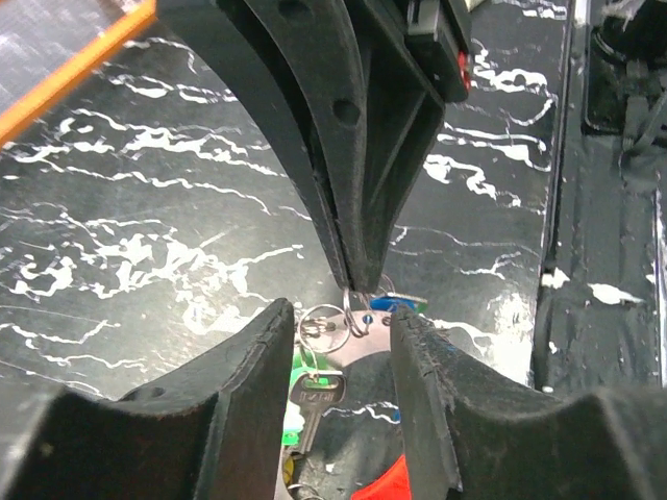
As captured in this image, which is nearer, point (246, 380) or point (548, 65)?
point (246, 380)

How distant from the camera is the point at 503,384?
0.077m

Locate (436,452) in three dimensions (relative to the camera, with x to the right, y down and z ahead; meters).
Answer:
(0.016, 0.031, 0.068)

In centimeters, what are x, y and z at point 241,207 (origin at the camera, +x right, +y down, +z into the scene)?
(-6.7, -3.1, 33.3)

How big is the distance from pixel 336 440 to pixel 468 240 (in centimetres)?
15.3

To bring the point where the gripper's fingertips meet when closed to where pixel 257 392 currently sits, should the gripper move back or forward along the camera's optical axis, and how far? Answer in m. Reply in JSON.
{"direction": "back", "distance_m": 0.063}

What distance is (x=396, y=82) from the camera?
0.150 metres

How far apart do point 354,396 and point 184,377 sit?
0.193m

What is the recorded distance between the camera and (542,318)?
0.274 m

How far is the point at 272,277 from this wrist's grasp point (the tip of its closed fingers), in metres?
0.160

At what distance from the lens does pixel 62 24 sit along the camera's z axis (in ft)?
1.502

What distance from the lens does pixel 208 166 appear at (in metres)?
0.356

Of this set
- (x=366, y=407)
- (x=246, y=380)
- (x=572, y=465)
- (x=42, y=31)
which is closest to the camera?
(x=572, y=465)

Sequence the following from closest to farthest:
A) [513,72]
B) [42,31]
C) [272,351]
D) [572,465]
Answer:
[572,465] → [272,351] → [513,72] → [42,31]

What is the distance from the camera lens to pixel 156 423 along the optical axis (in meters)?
0.043

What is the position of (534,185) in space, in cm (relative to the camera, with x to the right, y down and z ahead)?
(14.4, -4.6, 31.7)

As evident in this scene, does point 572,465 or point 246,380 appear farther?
point 246,380

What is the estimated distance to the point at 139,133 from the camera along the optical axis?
14.97 inches

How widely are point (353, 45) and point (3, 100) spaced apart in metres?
0.436

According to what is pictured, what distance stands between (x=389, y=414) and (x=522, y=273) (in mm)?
124

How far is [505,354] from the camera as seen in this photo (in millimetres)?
263

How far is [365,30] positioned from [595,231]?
0.249 m

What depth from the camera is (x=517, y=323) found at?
0.271 meters

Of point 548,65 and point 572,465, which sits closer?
point 572,465

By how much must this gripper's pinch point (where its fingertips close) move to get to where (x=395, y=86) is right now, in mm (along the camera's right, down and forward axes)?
(19, -74, 2)

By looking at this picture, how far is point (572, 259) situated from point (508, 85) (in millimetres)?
161

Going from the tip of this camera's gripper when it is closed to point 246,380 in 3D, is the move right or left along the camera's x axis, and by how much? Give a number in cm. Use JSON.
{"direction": "left", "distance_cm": 1.8}
